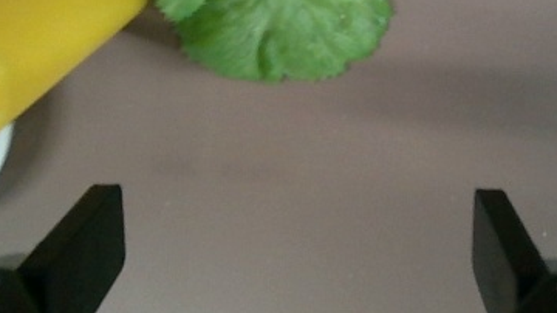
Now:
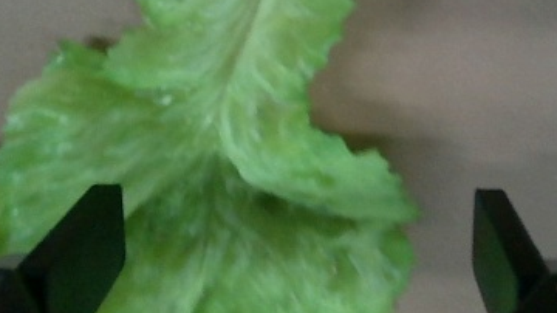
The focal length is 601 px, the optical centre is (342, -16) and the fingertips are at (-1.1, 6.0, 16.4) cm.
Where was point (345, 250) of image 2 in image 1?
[349, 4]
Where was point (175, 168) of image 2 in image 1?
out of view
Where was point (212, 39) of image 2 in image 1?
out of view
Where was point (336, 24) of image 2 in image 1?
out of view
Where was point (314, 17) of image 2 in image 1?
out of view
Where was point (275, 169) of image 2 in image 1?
out of view
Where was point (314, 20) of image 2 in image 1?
out of view
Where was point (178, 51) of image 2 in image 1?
out of view
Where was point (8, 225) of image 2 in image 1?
out of view
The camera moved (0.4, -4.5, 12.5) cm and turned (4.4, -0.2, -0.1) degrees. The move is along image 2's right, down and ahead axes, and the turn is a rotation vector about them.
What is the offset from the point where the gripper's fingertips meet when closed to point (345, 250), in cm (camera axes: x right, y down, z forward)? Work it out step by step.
Match in image 1: (349, 4)
Lens distortion: small
With the camera's turn undone = (349, 4) rotated by (-4.4, 0.2, 0.1) degrees = (351, 50)
Disparity in y = 50 - 250 = -200 px
Pixels from centre = 50 - (-16) = 66 px
Depth = (focal length × move down - pixels from centre × move ahead) / disparity = (601 × (-4.5) - 66 × 12.5) / (-200) = (-2704.5 - 825) / (-200) = -3529.5 / (-200) = 17.6 cm
Right of the camera = (x - centre x) × depth / focal length = (345 - 342) × 17.6 / 601 = 0.1 cm
Down from the camera = (y - centre y) × depth / focal length = (250 - (-16)) × 17.6 / 601 = 7.8 cm
From the fingertips = (right, down, depth) - fingertips = (0.1, 7.8, 17.6) - (-1.1, 6.0, 16.4) = (1.2, 1.8, 1.2) cm
Between the fingers? no
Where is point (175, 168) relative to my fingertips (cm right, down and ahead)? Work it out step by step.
Match in image 1: out of view, so can't triangulate
Depth ≈ 16.6 cm
Right of the camera = (x - centre x) × depth / focal length = (175 - 342) × 16.6 / 601 = -4.6 cm
Down from the camera = (y - centre y) × depth / focal length = (168 - (-16)) × 16.6 / 601 = 5.1 cm
From the fingertips = (right, down, depth) - fingertips = (-4.6, 5.1, 16.6) - (-1.1, 6.0, 16.4) = (-3.5, -0.9, 0.2) cm
Between the fingers? maybe
